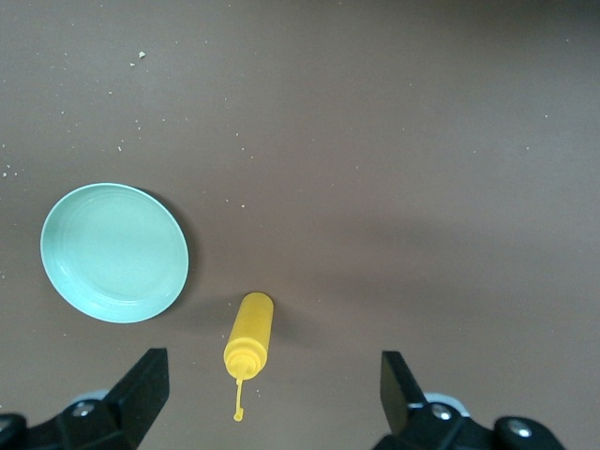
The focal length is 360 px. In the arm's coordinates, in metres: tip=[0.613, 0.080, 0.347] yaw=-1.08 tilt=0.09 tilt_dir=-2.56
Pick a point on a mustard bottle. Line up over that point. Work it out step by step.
Mustard bottle: pixel (250, 333)
Going straight down, the gripper lands at: (290, 219)
Gap right in the picture ≈ -0.045 m
Gap up in the picture ≈ -0.109 m
Picture right, in the arm's axes = (cos(yaw), sin(yaw)) = (cos(-1.08), sin(-1.08)) = (0.471, -0.882)
Picture up, in the arm's axes = (-sin(yaw), cos(yaw)) = (0.882, 0.471)
Move = gap right × picture right + gap up × picture up = -0.045 × (0.471, -0.882) + (-0.109) × (0.882, 0.471) = (-0.117, -0.012) m
Target = tip + move = (0.613, 0.080) + (-0.117, -0.012) = (0.496, 0.068) m
Length of the move = √((-0.117)² + (-0.012)²) = 0.118 m
Lined up to begin with (within 0.02 m)? 0.118 ≥ 0.02, so no
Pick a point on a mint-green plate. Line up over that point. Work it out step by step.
Mint-green plate: pixel (115, 253)
Going straight down, the gripper lands at: (290, 219)
Gap right in the picture ≈ -0.247 m
Gap up in the picture ≈ -0.046 m
Picture right, in the arm's axes = (cos(yaw), sin(yaw)) = (cos(-1.08), sin(-1.08)) = (0.471, -0.882)
Picture up, in the arm's axes = (-sin(yaw), cos(yaw)) = (0.882, 0.471)
Move = gap right × picture right + gap up × picture up = -0.247 × (0.471, -0.882) + (-0.046) × (0.882, 0.471) = (-0.157, 0.196) m
Target = tip + move = (0.613, 0.080) + (-0.157, 0.196) = (0.456, 0.276) m
Length of the move = √((-0.157)² + 0.196²) = 0.251 m
Lined up to begin with (within 0.02 m)? 0.251 ≥ 0.02, so no
